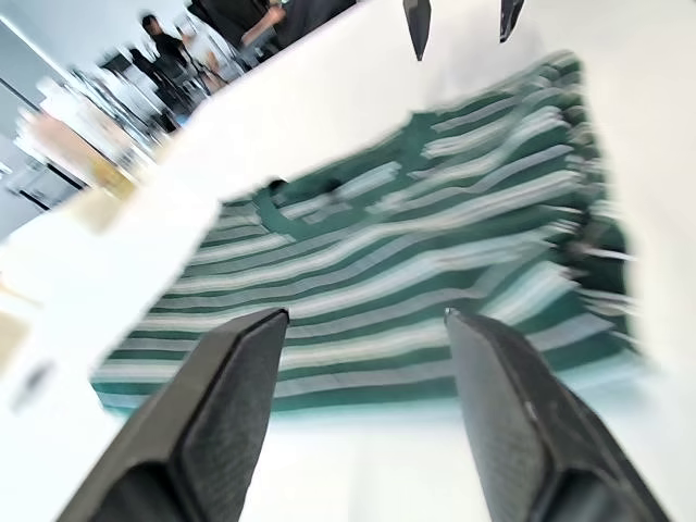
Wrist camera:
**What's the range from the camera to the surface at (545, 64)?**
About 226 millimetres

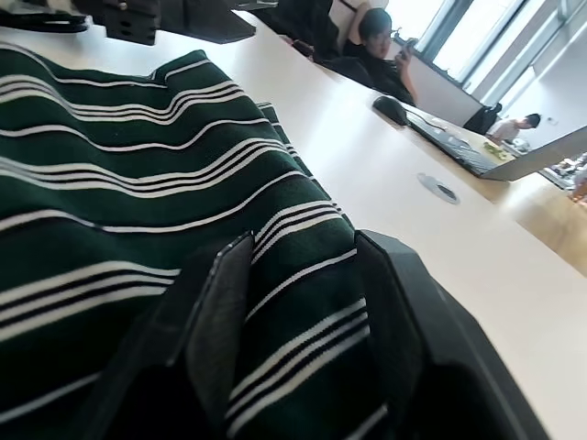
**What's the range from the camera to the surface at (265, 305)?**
About 89 millimetres

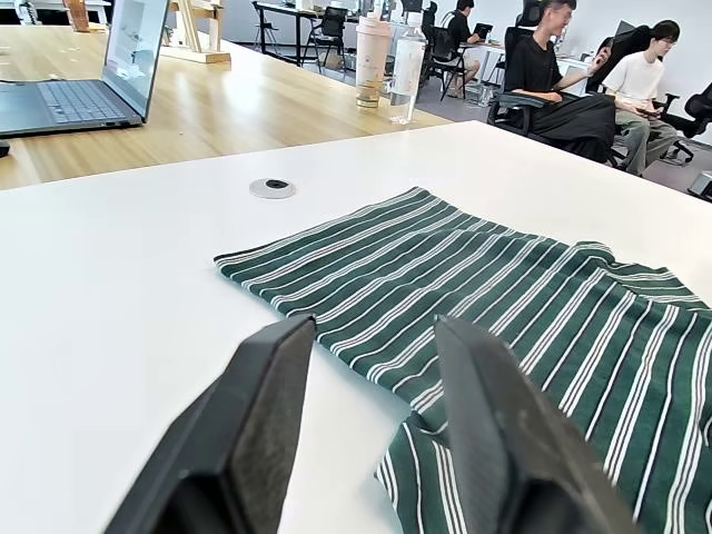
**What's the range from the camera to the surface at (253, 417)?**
About 58 millimetres

